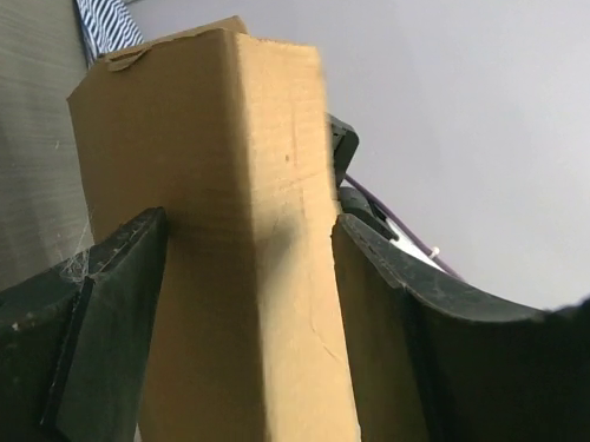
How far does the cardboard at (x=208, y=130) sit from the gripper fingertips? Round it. 0.03 metres.
